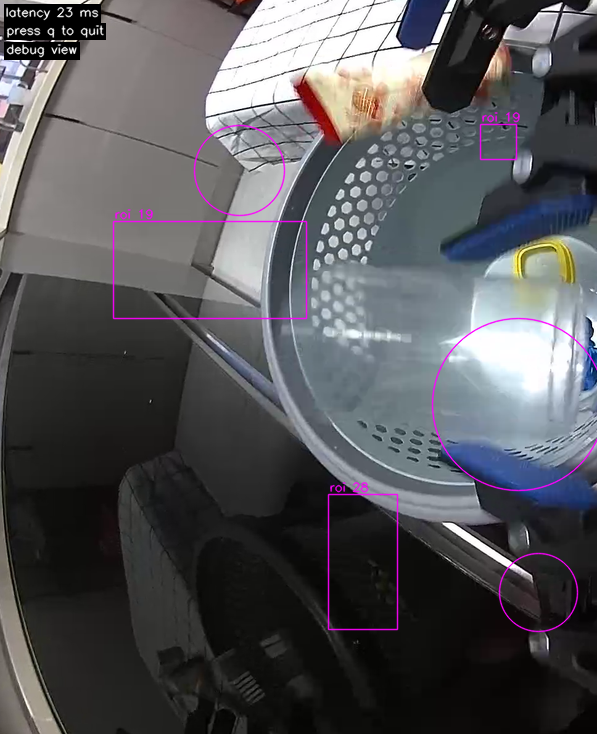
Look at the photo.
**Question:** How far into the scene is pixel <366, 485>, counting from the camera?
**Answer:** about 0.185 metres

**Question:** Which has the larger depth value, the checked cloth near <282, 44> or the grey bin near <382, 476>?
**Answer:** the checked cloth

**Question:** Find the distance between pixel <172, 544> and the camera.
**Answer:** about 0.185 metres

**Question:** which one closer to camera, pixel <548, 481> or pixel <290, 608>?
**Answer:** pixel <548, 481>

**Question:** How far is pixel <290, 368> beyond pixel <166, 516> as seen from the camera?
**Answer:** about 0.046 metres

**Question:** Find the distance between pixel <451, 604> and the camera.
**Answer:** about 0.188 metres

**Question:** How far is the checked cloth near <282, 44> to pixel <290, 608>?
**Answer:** about 0.533 metres

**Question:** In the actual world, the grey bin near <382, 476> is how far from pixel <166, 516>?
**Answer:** about 0.128 metres

